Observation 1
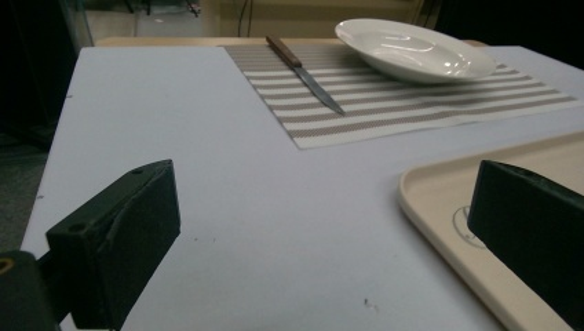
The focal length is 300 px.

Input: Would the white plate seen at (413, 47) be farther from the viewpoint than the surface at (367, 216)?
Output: yes
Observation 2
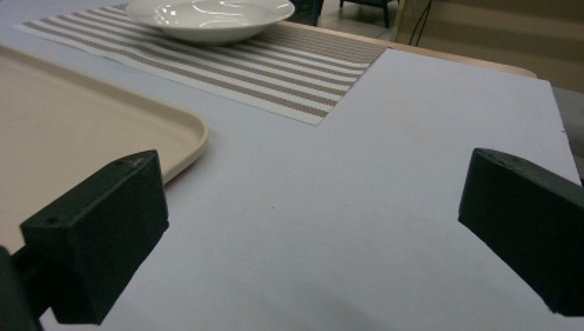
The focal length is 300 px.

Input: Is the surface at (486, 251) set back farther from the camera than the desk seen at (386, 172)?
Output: no
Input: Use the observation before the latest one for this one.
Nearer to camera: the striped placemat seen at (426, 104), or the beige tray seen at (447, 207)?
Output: It's the beige tray.
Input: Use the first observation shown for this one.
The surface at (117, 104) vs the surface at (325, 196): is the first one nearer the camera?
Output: no
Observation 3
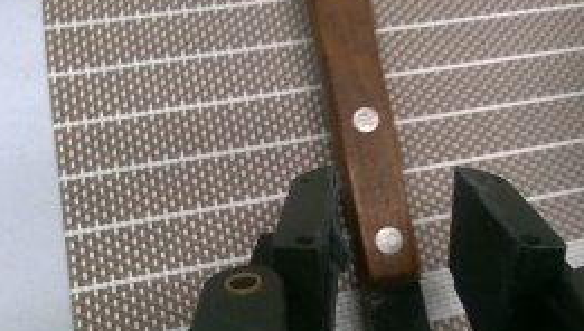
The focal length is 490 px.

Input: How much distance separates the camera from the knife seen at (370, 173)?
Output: That's 9.9 centimeters.
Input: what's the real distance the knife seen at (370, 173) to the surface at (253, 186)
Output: Straight line: 3.1 centimeters.
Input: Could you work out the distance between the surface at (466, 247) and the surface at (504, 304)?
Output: Approximately 1.6 centimeters.
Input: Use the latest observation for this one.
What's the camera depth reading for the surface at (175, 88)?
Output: It's 12.5 centimeters away.
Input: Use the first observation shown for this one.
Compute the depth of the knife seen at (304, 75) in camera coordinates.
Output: The knife seen at (304, 75) sits about 35.0 centimeters away.
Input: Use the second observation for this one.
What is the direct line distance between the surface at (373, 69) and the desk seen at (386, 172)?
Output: The distance is about 18.1 centimeters.
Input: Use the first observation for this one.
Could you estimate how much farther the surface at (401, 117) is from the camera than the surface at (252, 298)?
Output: The surface at (401, 117) is 16.4 centimeters farther back.
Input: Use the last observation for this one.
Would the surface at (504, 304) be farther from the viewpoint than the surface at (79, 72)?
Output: no
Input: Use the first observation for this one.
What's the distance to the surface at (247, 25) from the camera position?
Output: Maybe 149.1 centimeters.
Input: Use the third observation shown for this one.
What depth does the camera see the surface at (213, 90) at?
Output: It's roughly 12.5 centimeters from the lens.
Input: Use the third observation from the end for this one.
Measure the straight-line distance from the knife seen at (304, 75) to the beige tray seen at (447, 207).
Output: About 21.8 centimeters apart.
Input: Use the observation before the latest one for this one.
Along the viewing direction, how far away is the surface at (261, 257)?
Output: Somewhere near 15.1 centimeters.
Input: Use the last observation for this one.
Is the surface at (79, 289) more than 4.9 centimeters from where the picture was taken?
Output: yes
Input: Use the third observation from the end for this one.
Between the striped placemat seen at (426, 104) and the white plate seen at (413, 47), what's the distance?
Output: Around 16.6 centimeters.
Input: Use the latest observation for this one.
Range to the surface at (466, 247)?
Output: 8.4 centimeters, roughly.
